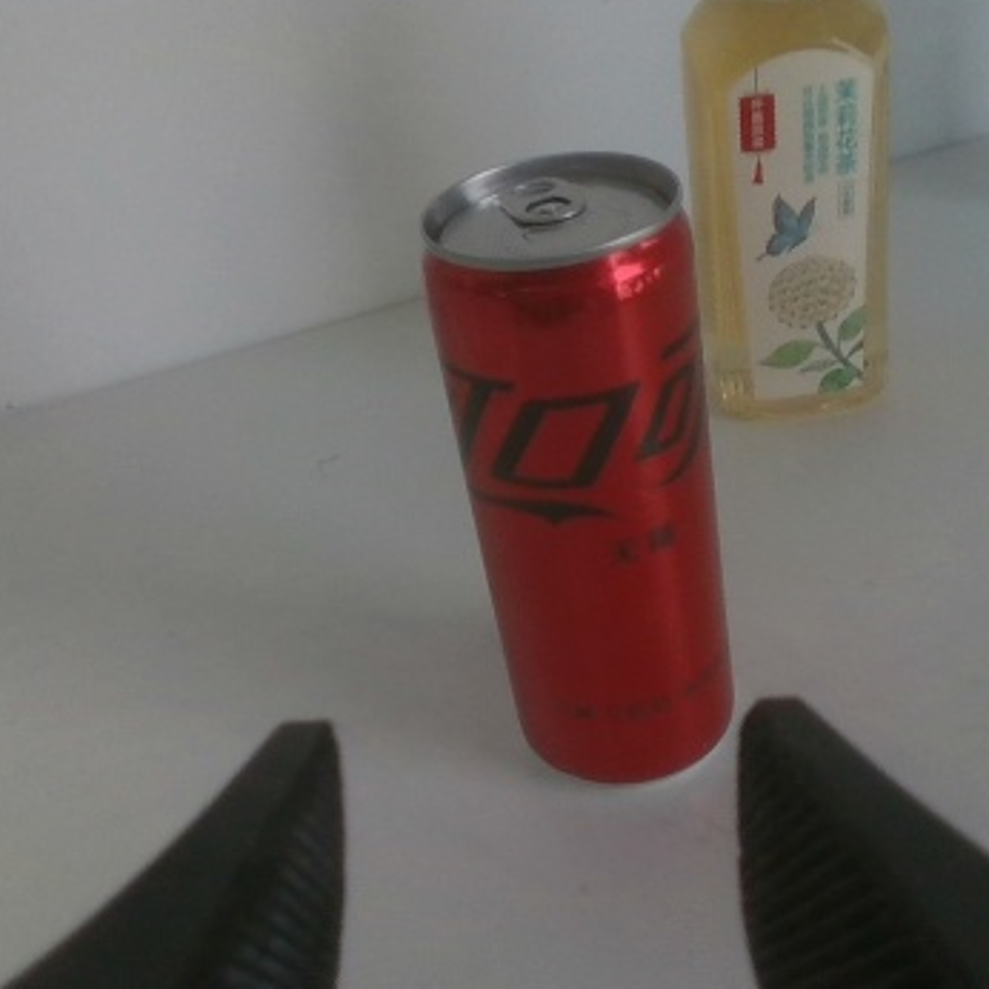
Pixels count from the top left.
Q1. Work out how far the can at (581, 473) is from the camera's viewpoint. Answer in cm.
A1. Approximately 25.5 cm.

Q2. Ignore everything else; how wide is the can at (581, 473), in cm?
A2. Approximately 5.1 cm.

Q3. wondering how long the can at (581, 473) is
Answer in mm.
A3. Approximately 148 mm.

